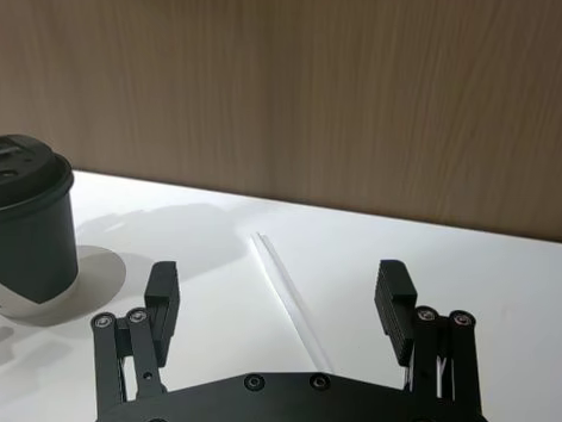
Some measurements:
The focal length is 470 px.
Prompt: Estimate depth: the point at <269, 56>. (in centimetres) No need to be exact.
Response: 39cm

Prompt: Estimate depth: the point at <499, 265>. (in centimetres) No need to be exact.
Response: 39cm

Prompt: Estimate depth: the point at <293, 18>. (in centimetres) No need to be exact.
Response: 37cm

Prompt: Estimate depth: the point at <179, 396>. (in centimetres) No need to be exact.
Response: 11cm

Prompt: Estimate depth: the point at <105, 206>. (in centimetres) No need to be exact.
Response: 44cm

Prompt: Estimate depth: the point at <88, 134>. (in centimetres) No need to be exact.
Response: 48cm

